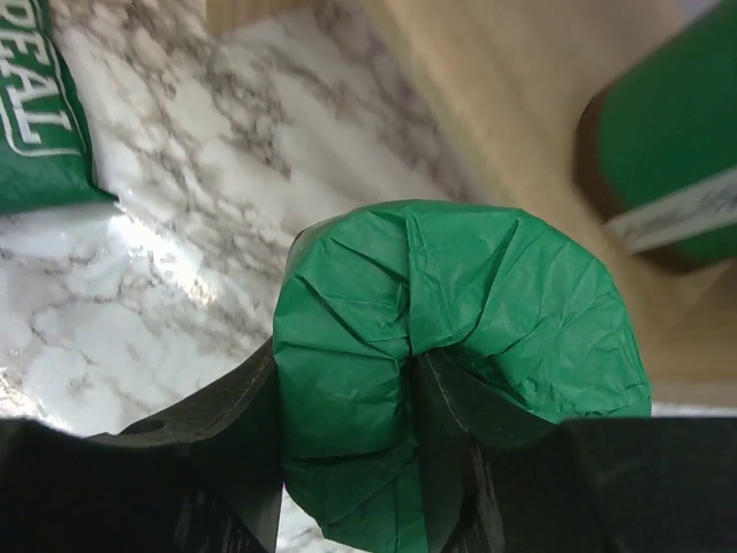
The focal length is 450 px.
The camera sees point (555, 19) at a depth of 10.0 inches.
The distance from the camera to point (209, 59) comes out to 16.1 inches.
Measured in 3D, the distance from point (99, 453) to point (46, 287) is 14.4 inches.
Along the camera's viewing axis, point (232, 55) is 16.4 inches out.
From the viewpoint of this photo, point (99, 453) is 1.7 inches away.
Going straight from point (153, 77) to point (555, 19) covers 12.8 inches.
Point (153, 77) is at a depth of 15.3 inches.
The real-world distance between point (232, 55) and point (109, 39) is approximately 4.0 inches.
